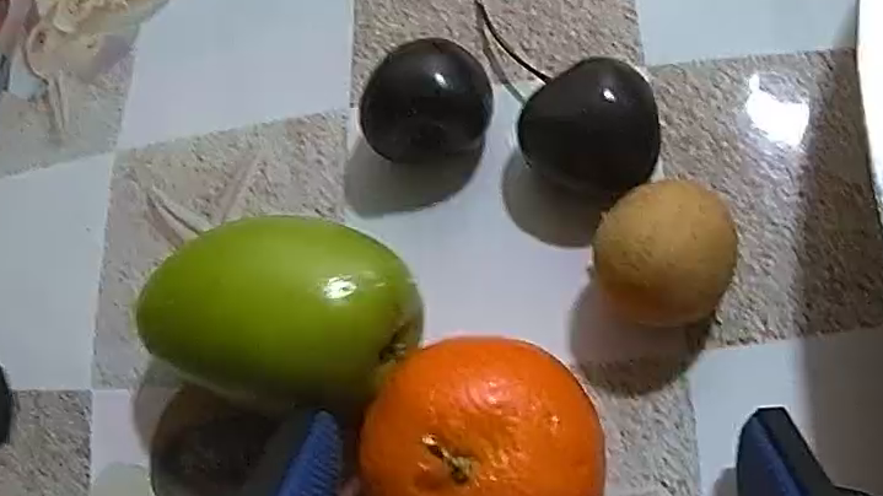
1. Excluding the object nearer the left edge of the view, which one remains, the small tan ball-shaped fruit seen at [668, 243] or the tangerine seen at [484, 437]?
A) the tangerine
B) the small tan ball-shaped fruit
B
2. Suppose the robot wants the small tan ball-shaped fruit seen at [668, 243] to leave its view as fast as possible. Should it rotate the camera left or right?
A) left
B) right
A
